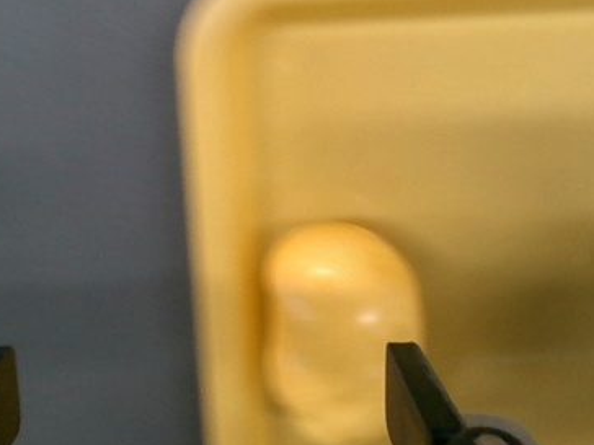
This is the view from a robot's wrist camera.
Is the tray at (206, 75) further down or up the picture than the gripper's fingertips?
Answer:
The tray at (206, 75) is further up in the picture.
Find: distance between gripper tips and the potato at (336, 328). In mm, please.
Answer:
Something like 86 mm.
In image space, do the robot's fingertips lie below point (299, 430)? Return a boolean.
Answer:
False.
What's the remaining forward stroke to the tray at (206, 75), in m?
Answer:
0.089 m along the approach axis.
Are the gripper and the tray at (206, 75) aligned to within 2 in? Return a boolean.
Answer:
false
